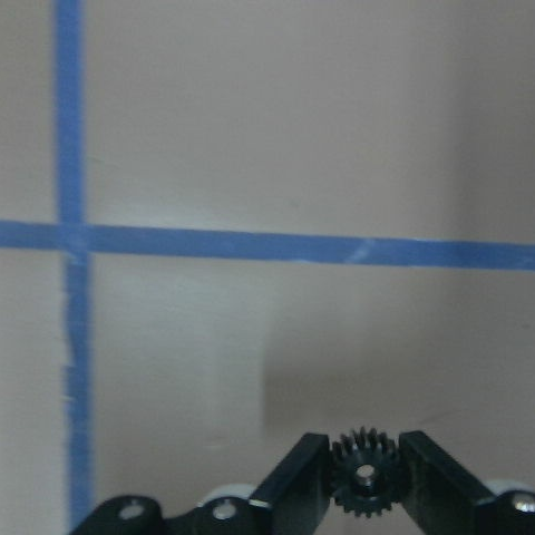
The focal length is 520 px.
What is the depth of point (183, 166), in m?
0.18
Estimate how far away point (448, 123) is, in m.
0.18
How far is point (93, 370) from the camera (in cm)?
18.3
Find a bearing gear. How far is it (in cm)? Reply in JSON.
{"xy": [369, 482], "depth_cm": 13.4}
